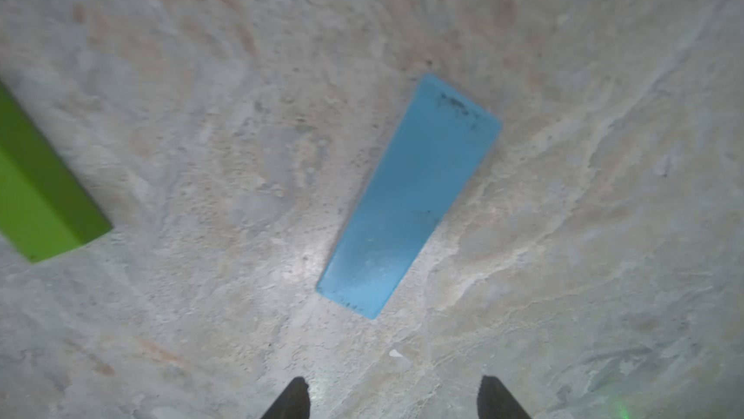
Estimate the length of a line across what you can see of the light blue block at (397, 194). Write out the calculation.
Physical span ≈ 2.8 cm
Edge pixels: (370, 181), (441, 217)
Span in pixels = sqrt((441 - 370)^2 + (217 - 181)^2) = 80 px
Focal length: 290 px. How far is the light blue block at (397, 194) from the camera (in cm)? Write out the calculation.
Depth = focal length * physical span / span in pixels = 290 * 2.8 / 80 = 10.2 cm
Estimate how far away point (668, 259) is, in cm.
12.6
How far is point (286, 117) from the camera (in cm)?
10.8
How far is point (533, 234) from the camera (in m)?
0.124
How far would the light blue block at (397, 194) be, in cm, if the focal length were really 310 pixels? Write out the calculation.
Depth = focal length * physical span / span in pixels = 310 * 2.8 / 80 = 10.8 cm
